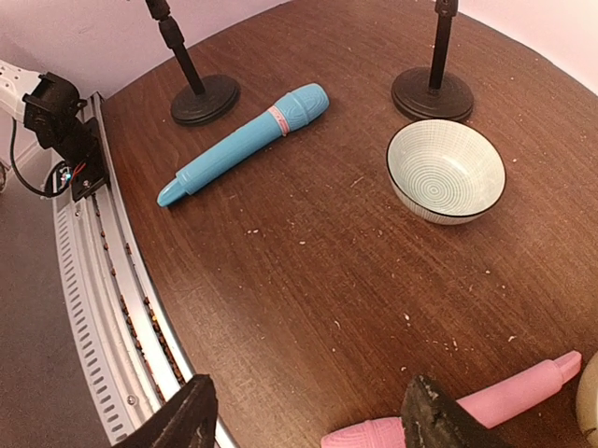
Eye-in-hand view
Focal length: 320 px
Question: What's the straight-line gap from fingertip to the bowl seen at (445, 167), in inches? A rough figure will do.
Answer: ~11 in.

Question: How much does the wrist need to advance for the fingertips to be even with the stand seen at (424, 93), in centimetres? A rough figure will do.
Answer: ~33 cm.

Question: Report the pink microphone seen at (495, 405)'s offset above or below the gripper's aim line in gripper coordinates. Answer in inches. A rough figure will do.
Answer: 4 in down.

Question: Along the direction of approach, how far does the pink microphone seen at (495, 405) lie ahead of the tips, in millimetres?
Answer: ~48 mm.

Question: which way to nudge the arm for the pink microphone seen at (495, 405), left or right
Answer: Right.

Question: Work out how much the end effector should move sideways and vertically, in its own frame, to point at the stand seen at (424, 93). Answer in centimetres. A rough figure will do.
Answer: 15 cm right, 9 cm up.

